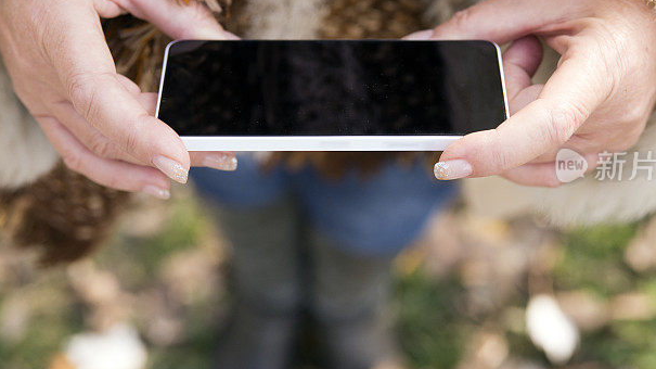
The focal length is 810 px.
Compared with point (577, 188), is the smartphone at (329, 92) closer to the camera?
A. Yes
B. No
A

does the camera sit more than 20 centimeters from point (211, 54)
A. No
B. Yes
B

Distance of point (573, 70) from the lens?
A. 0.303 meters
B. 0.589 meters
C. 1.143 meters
A

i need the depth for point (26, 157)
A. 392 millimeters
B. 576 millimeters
A

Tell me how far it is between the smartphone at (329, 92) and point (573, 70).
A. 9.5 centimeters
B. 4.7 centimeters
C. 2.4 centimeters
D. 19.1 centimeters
A

